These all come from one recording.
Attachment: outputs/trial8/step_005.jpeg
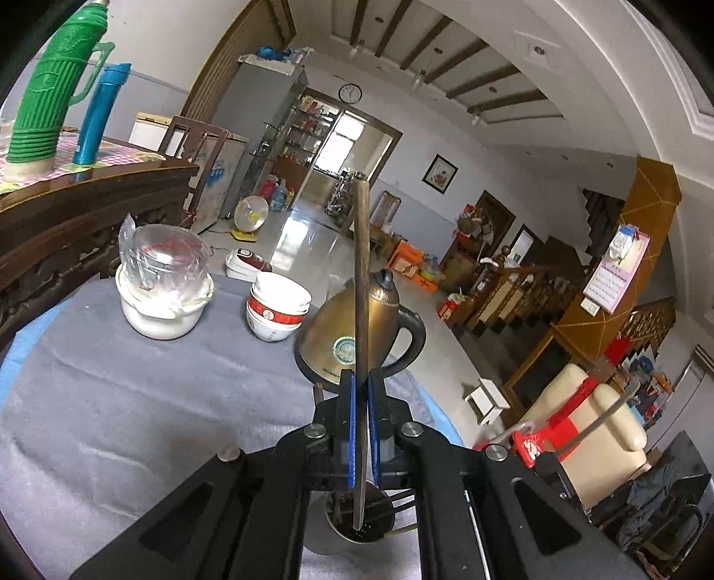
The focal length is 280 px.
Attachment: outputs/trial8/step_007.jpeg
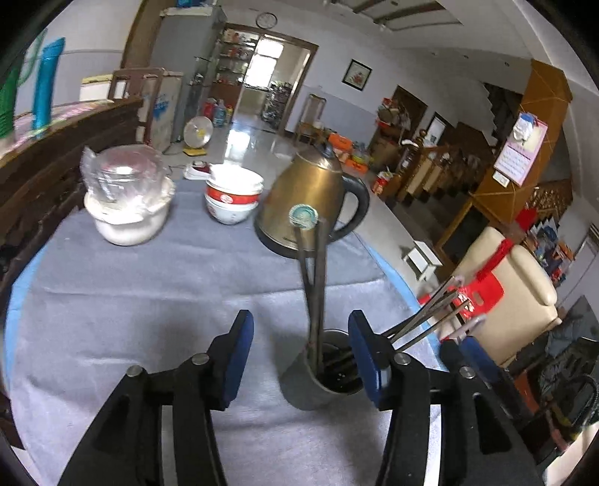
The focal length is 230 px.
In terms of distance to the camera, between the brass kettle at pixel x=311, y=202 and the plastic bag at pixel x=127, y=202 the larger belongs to the brass kettle.
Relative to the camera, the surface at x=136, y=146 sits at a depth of 1.1 feet.
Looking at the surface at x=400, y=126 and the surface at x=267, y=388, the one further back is the surface at x=400, y=126.
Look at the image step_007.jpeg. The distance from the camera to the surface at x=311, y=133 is 12.8 feet.
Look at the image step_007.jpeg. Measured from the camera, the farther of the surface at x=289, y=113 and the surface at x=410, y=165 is the surface at x=289, y=113.
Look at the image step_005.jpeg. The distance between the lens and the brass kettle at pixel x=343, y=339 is 1.5 feet.
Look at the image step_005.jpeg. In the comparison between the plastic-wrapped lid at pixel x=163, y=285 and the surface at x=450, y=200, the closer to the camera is the plastic-wrapped lid at pixel x=163, y=285.
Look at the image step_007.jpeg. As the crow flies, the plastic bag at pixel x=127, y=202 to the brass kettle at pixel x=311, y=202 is 1.1 feet.
